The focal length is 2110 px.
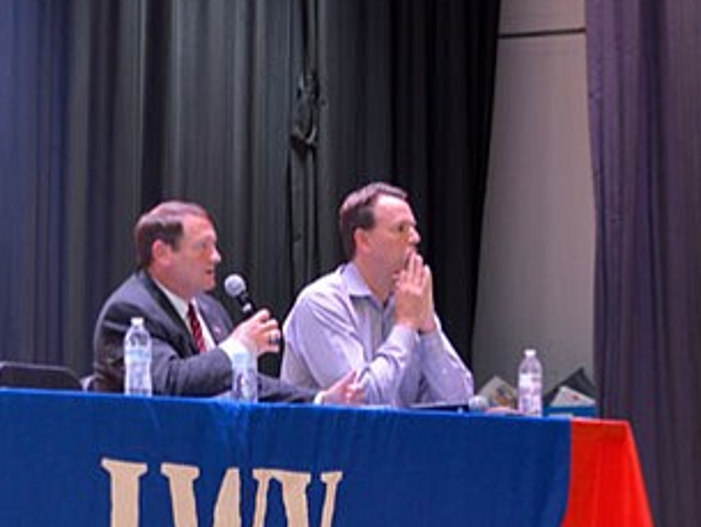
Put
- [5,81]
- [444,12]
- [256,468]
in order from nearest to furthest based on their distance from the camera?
[256,468] → [5,81] → [444,12]

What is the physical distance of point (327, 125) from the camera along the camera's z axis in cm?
835

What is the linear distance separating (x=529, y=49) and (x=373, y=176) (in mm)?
987

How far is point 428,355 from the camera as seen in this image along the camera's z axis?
5.18 meters

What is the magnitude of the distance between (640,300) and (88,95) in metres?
2.10

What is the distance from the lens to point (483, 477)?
470cm

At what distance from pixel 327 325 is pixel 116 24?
2931mm

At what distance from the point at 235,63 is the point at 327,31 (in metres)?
0.50

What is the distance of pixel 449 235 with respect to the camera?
28.8 ft

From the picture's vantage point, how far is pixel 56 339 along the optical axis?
291 inches

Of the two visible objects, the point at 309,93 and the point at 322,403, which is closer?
the point at 322,403

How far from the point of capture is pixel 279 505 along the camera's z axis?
420 cm

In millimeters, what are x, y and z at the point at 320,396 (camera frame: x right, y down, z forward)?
(-67, 297, 4707)

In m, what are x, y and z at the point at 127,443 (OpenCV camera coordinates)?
(-0.41, 0.33, 3.92)

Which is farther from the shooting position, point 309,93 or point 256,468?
point 309,93

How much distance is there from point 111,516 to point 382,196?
162cm

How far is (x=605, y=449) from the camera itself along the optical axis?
4994mm

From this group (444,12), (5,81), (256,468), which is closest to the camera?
(256,468)

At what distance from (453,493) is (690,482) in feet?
9.94

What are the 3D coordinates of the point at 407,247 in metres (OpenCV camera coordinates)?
(0.14, -0.04, 5.23)

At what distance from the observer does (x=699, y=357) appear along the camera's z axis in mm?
7586

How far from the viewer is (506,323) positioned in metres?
8.90

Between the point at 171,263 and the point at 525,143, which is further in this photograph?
the point at 525,143
